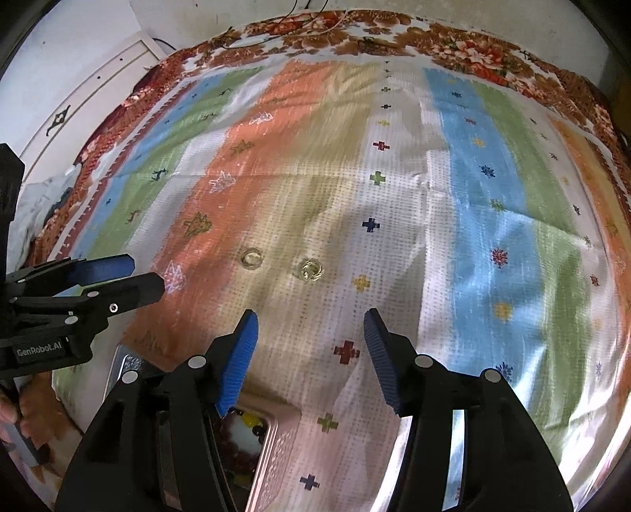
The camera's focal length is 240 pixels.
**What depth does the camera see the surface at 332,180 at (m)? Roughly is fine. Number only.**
0.25

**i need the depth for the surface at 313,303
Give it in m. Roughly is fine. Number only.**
0.20

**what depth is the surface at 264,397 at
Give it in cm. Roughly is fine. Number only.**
17

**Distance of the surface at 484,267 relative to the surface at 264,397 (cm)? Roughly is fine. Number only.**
23

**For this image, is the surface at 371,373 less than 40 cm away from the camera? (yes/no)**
yes

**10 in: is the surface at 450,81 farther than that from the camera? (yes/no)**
yes

